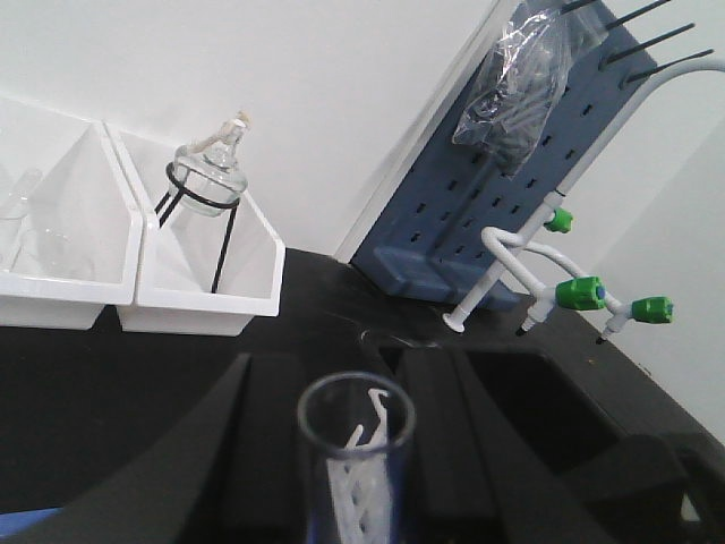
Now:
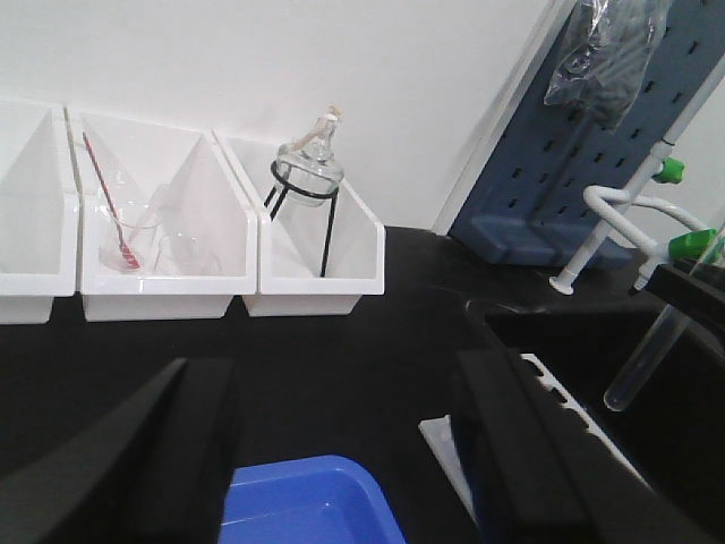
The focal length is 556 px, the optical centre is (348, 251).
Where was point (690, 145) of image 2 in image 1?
[578, 199]
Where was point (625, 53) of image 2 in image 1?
[529, 105]
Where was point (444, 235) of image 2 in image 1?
[346, 262]
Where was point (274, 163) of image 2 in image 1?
[171, 165]
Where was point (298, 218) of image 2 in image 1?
[193, 228]
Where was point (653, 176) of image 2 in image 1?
[544, 223]
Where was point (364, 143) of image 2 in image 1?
[272, 158]
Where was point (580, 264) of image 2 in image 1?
[473, 303]
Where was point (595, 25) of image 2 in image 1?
[504, 73]
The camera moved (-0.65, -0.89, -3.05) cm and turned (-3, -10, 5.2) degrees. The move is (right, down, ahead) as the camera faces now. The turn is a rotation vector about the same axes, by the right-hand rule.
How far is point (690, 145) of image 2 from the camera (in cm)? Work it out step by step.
In image 1: (578, 199)
Lens distortion: small
Corrected for the turn = (578, 199) rotated by (3, 10, -5.2) degrees = (696, 136)
Parallax in y = 136 - 145 = -9 px, too small to triangulate
Depth: about 116.4 cm
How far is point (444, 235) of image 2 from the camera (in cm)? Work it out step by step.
In image 1: (346, 262)
Lens distortion: small
Corrected for the turn = (346, 262) rotated by (3, 10, -5.2) degrees = (444, 228)
Parallax in y = 228 - 235 = -7 px, too small to triangulate
Depth: about 96.8 cm
